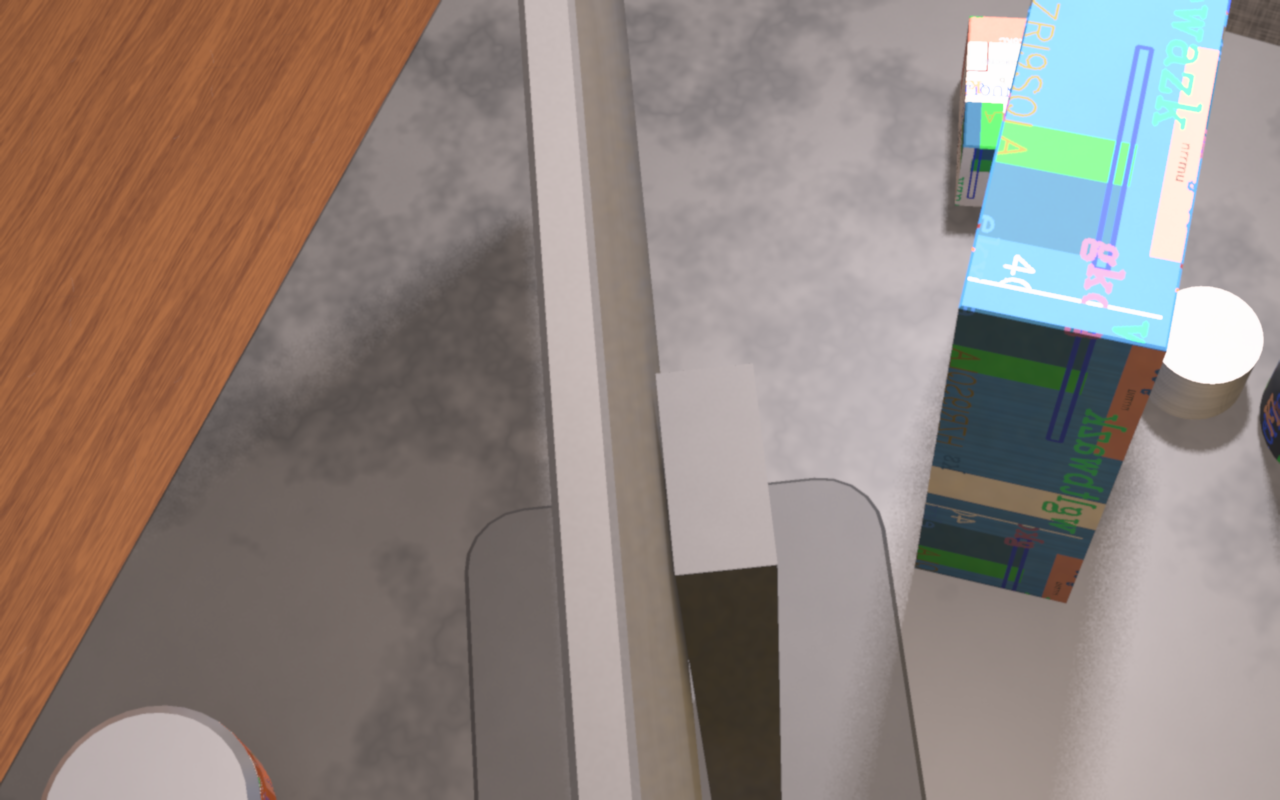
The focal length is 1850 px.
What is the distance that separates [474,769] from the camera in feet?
2.33

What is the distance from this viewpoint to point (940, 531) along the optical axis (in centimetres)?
69.9

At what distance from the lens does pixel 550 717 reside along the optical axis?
28.14 inches

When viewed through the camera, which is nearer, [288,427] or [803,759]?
[803,759]

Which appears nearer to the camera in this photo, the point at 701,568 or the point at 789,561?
the point at 701,568

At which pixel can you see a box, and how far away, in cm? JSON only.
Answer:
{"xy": [1069, 285], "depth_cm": 54.4}

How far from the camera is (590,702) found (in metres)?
0.21

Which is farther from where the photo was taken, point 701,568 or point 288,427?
point 288,427

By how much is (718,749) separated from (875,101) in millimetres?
357

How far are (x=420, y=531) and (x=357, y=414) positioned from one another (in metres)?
0.06

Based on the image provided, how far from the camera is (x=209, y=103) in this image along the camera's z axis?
1.76 metres

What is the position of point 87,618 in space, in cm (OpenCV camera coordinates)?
(-46.1, 18.2, 154.3)

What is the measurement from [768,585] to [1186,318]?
1.138 feet

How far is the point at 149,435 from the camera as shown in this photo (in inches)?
63.52

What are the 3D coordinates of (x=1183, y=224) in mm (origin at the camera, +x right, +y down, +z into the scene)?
(162, -52, 550)

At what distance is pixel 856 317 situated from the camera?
2.597ft

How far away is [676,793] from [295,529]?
45.9cm

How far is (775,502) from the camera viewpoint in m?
0.75
